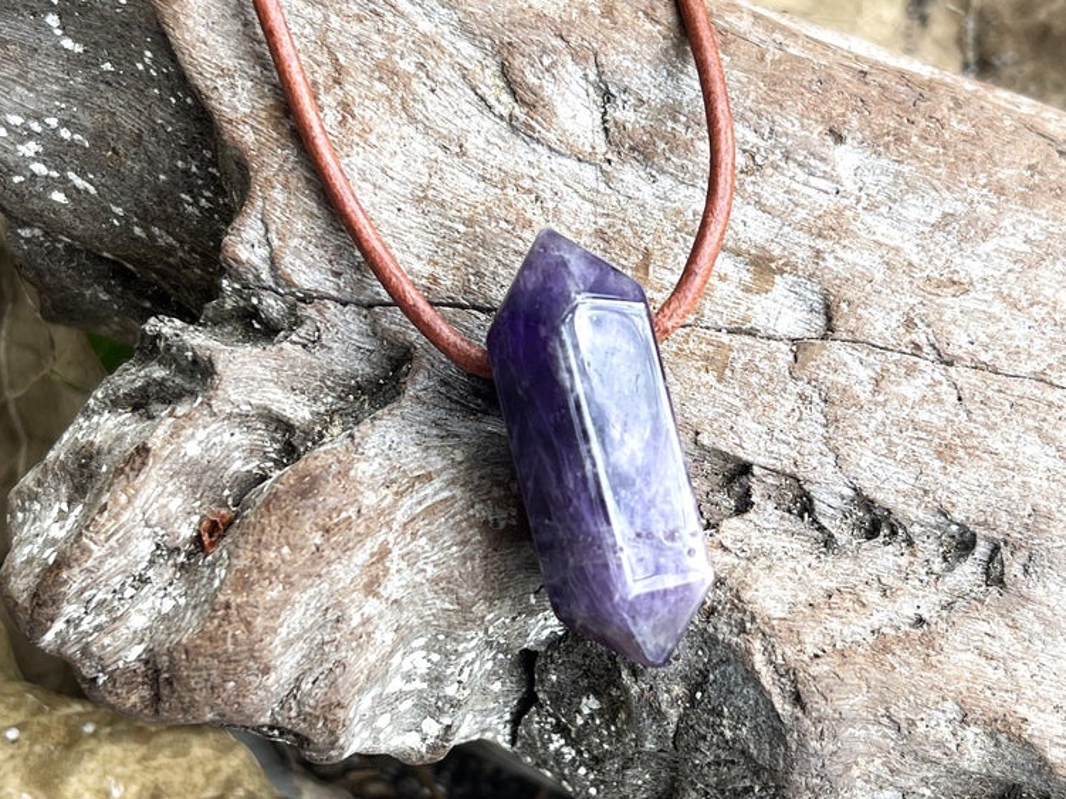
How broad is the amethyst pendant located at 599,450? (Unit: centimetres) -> Around 1.2 cm.
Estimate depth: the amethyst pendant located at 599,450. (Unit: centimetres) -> Around 22.0 cm.
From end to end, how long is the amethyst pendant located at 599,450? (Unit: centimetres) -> Around 3.4 cm.
